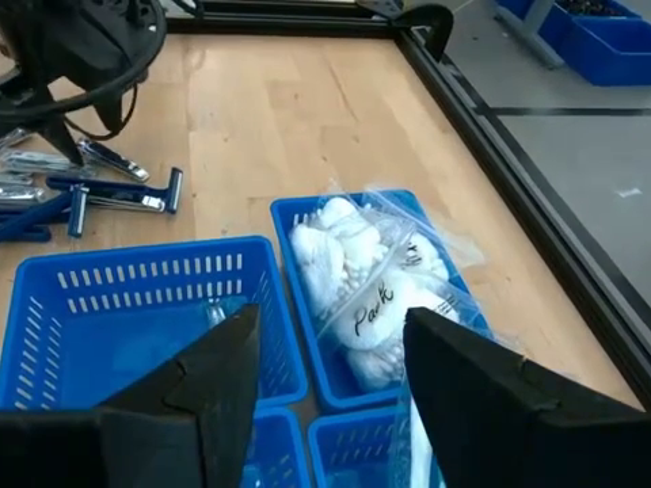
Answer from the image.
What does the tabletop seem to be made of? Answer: Light-coloured wood
Which has the larger distance to the camera, the spot seen at column 366, row 277 or the spot at column 262, row 426? Answer: The spot seen at column 366, row 277 is farther.
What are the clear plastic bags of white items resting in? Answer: A blue basket
Report the depth value at the spot at column 304, row 156. Answer: Around 0.439m.
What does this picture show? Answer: A gripper's black jaws are over a wooden table holding blue plastic baskets, one with bagged white items in it, with some blue and silver razor-like objects off to the left.
